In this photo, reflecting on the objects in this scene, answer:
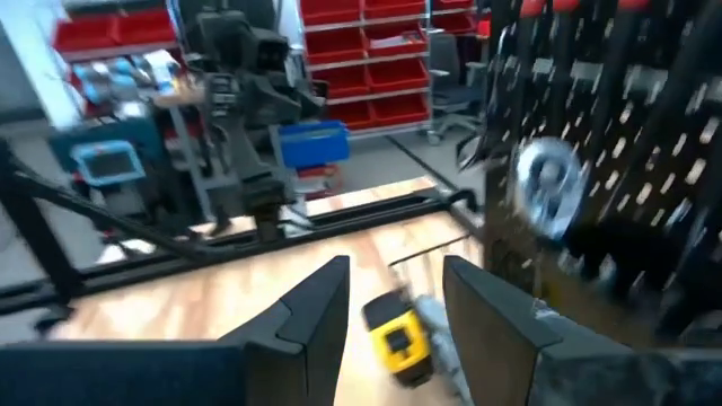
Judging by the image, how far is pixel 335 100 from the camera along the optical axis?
11.590ft

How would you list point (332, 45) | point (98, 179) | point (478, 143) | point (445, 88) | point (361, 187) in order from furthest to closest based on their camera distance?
point (445, 88) > point (332, 45) > point (361, 187) > point (98, 179) > point (478, 143)

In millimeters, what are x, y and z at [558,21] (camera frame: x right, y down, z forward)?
(141, -131, 259)

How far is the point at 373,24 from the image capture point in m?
3.33

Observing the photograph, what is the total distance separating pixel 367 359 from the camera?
46.5 cm

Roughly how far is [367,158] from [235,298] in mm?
3043

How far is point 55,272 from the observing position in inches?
24.41

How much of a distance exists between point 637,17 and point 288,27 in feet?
12.44

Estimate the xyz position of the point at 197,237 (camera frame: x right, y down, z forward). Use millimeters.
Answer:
(-352, 69, 776)

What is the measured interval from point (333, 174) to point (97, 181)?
5.055 feet

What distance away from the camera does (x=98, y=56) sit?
343.7 cm

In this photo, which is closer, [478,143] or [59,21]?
[478,143]

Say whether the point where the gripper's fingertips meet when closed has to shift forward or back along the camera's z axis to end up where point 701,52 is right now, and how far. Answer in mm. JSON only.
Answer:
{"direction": "forward", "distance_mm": 72}

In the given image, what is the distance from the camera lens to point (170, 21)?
361.5 centimetres

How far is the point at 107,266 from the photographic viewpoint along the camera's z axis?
0.69 metres

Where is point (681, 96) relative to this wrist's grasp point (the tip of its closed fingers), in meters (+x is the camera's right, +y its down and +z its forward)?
(0.160, -0.077, 0.084)

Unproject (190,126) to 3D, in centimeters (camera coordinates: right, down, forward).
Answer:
(-116.4, -52.7, 244.9)

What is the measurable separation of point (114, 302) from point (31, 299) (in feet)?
0.49

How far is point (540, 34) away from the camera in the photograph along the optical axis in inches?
10.84

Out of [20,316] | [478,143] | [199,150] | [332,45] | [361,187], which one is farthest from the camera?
[332,45]

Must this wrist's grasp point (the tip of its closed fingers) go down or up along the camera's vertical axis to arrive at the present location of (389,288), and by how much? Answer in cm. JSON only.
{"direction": "down", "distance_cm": 11.4}

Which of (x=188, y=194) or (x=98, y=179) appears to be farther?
(x=188, y=194)

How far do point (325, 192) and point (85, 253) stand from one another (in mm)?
1669

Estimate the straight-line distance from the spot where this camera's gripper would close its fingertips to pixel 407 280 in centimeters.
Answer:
49.9

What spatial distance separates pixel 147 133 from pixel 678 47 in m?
2.54

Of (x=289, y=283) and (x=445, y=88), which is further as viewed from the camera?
(x=445, y=88)

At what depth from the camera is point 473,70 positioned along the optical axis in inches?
155.83
